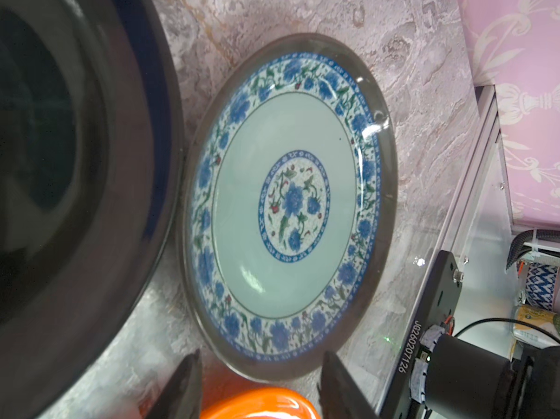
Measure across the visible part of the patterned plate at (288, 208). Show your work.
Physical span: about 14.2 cm
Opposite edges: (275, 379), (302, 35)
Span in the image = sqrt((302 - 275)^2 + (379 - 35)^2) = 345 px
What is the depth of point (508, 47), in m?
0.352
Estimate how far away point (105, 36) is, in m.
0.086
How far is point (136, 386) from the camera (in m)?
0.117
